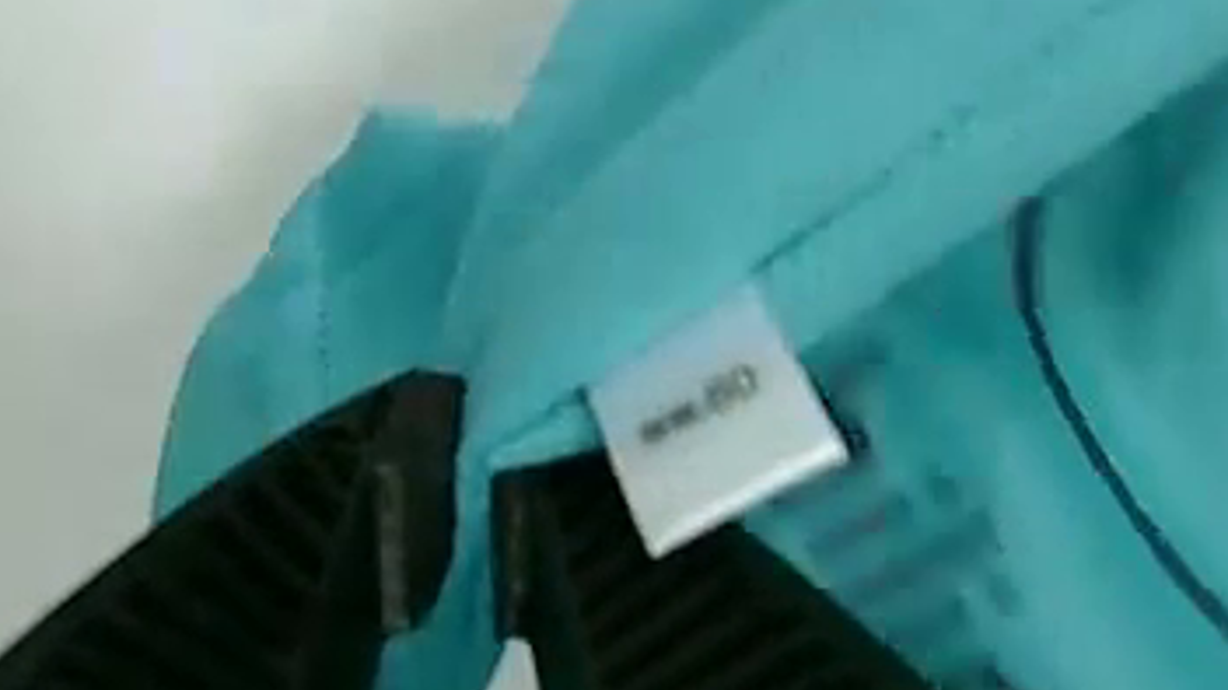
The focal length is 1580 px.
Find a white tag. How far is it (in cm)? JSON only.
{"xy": [711, 425], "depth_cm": 11.2}
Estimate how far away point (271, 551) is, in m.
0.106
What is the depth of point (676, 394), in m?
0.115
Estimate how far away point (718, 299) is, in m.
0.120
